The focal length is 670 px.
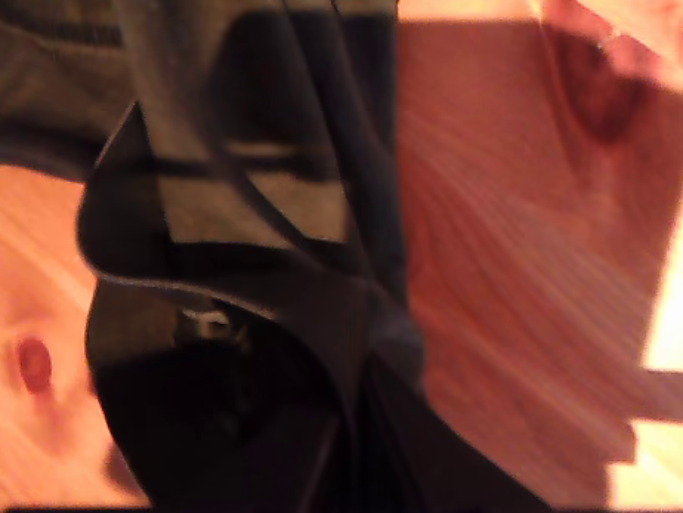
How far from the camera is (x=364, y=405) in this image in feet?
0.38

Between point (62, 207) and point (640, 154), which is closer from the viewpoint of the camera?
point (640, 154)

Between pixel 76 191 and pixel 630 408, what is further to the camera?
pixel 76 191

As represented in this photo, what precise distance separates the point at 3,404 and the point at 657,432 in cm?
18.0

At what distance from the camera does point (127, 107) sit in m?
0.19

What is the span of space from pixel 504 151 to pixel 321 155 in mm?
46

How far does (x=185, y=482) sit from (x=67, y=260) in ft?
0.24

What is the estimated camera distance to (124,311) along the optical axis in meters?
0.18

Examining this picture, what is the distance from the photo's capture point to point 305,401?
0.355 feet

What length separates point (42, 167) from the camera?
0.642 feet

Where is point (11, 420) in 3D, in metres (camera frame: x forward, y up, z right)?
(0.203, -0.049, -0.098)

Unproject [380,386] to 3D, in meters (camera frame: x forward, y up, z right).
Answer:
(0.113, -0.022, 0.007)

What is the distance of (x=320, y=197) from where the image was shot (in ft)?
0.56

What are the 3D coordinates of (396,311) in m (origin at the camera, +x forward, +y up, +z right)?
(0.170, -0.014, 0.014)

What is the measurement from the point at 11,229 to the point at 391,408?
0.15 m

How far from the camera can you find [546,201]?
0.546 ft

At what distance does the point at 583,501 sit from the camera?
168 mm

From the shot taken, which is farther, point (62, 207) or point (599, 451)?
point (62, 207)

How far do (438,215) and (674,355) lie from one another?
0.07 m

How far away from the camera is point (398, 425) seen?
0.10 meters

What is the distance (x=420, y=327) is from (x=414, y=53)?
0.07 meters
